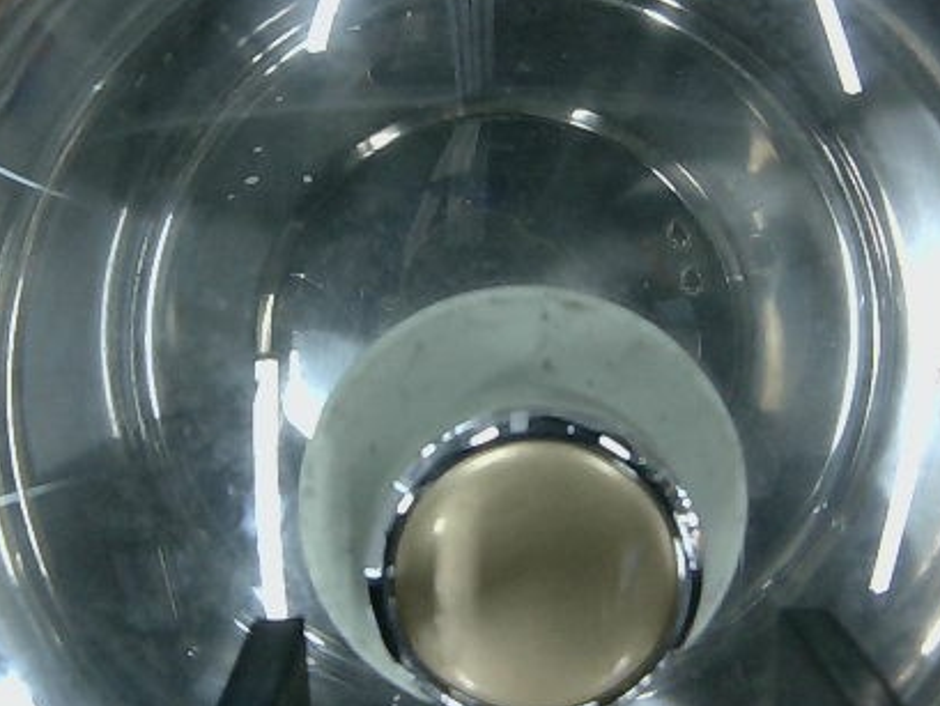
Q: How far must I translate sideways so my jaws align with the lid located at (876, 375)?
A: 82 mm right
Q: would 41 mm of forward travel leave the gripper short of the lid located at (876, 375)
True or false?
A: true
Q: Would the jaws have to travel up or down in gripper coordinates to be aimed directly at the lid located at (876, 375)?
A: up
